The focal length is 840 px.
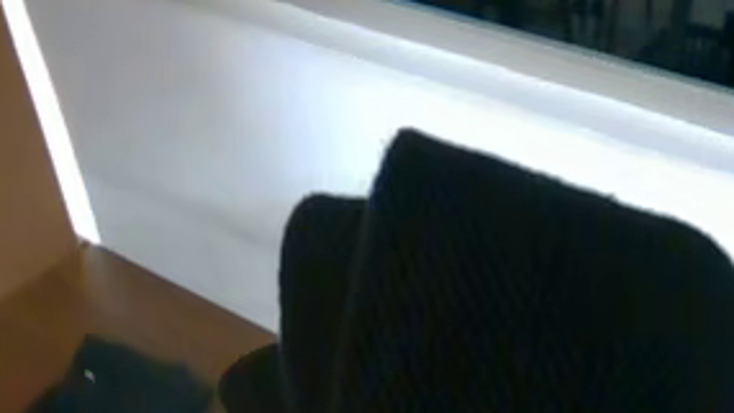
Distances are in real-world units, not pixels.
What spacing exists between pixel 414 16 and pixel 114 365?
0.474 meters

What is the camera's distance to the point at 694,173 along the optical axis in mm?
531

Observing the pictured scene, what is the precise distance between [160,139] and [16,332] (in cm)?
28.4

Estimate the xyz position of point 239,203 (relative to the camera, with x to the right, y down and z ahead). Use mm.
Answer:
(-125, 0, 863)

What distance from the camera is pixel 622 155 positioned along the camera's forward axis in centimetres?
56.1

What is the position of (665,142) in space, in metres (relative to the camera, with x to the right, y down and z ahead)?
(0.197, -0.042, 0.538)

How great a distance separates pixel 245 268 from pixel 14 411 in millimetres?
272

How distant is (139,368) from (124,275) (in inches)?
7.94

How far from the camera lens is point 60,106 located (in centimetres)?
97.8

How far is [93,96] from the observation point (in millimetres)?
925

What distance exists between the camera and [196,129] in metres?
0.847

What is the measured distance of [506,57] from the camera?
1.991 ft

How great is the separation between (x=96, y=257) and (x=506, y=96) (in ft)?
2.147

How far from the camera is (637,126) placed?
54.7 centimetres

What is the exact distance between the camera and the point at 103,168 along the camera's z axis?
3.246ft

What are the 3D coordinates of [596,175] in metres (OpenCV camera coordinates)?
(0.163, -0.021, 0.581)

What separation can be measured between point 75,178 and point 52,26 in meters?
0.194

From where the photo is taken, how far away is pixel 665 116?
1.758 feet
